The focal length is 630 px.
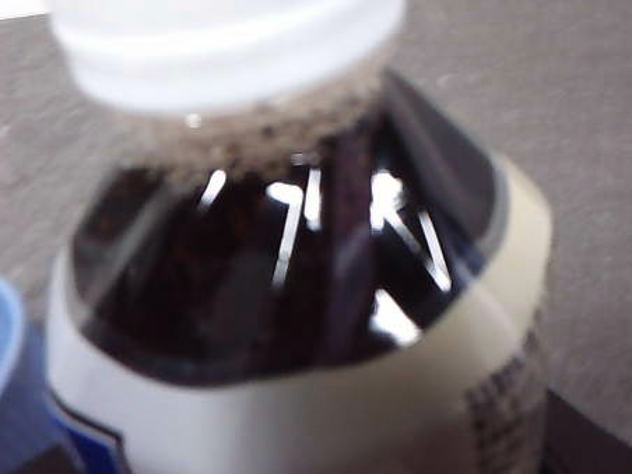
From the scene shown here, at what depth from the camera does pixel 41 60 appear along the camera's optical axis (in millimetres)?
577

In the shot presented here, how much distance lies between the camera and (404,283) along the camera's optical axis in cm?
7.4

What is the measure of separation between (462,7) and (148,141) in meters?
0.38

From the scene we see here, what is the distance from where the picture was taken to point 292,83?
0.17m

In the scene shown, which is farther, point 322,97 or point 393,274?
point 322,97

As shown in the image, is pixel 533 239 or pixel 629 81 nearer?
pixel 533 239

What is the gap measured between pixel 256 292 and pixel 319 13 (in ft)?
0.46

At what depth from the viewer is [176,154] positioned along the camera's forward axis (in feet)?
0.44

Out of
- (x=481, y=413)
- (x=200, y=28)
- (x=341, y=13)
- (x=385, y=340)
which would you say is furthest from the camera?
(x=341, y=13)

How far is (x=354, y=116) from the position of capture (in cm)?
16.4

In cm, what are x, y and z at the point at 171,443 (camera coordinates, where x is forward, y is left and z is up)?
(6.3, 1.4, -2.0)

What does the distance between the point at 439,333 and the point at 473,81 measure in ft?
1.18

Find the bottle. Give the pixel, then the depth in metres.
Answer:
(295, 285), 0.068 metres

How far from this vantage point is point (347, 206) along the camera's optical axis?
96 mm

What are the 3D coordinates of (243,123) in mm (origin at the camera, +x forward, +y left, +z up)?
(148, 17, 27)

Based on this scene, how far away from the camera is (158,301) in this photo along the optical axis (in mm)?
70

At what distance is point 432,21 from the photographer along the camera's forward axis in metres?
0.46

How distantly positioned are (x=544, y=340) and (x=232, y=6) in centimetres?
17.6
